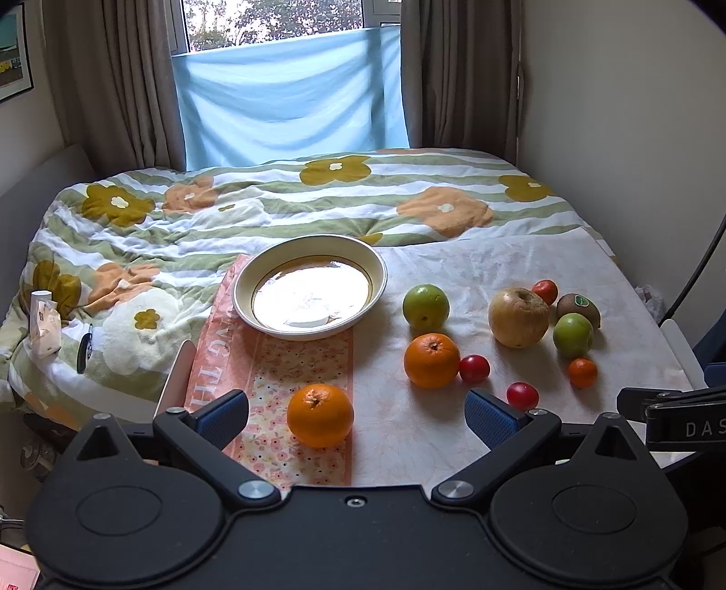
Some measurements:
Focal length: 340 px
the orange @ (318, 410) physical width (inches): 2.3
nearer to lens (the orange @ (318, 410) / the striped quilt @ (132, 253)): orange
